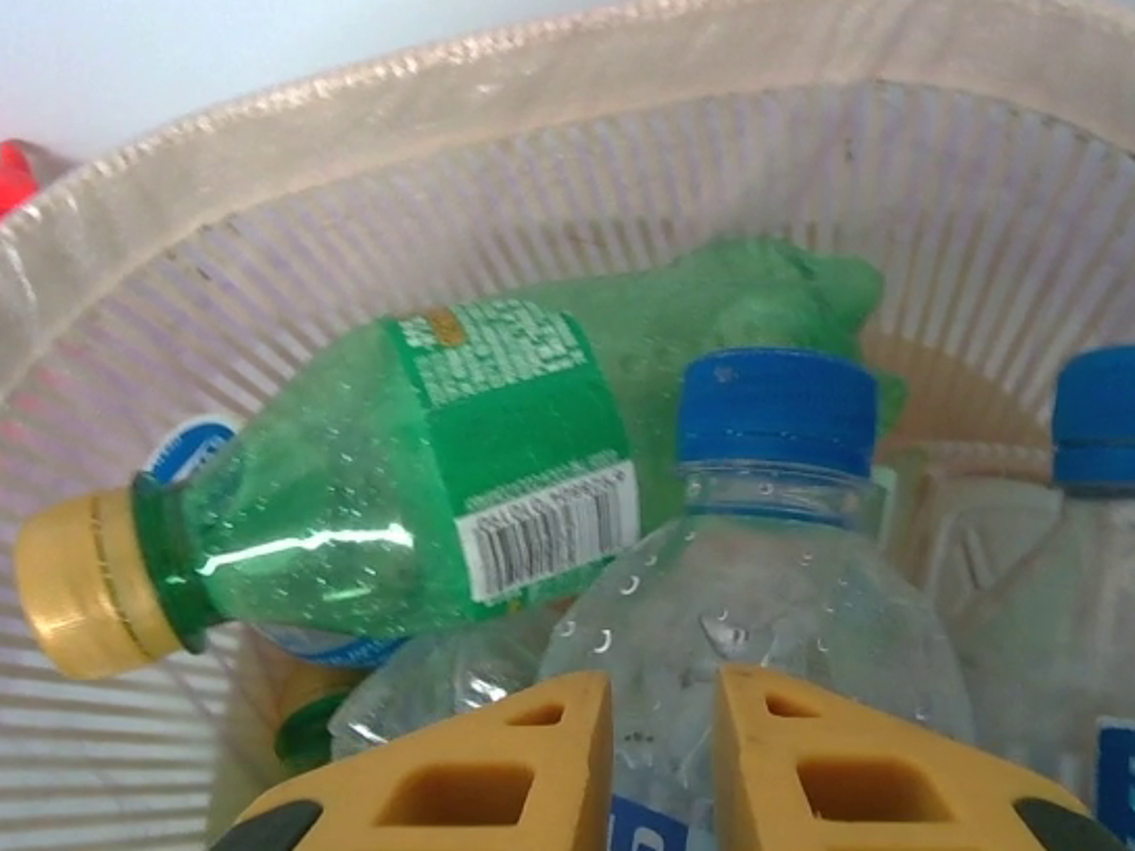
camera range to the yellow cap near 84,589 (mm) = 127
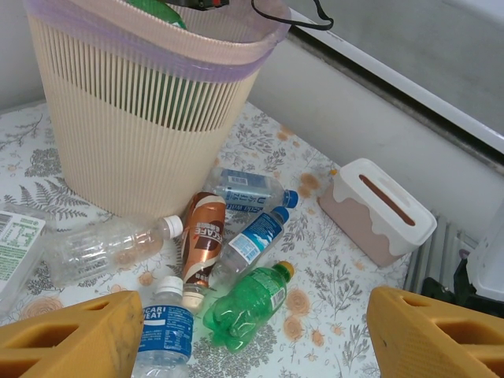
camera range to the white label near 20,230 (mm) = 351
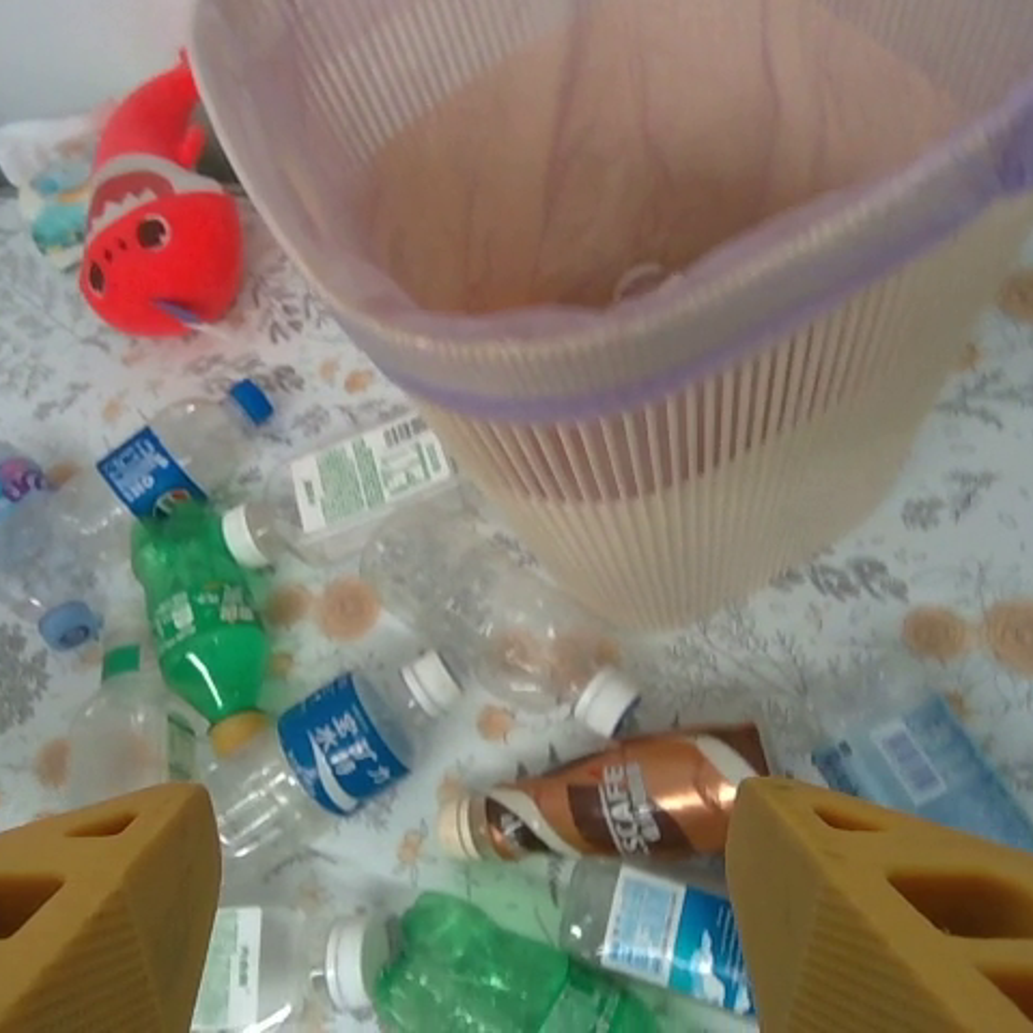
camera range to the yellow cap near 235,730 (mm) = 453
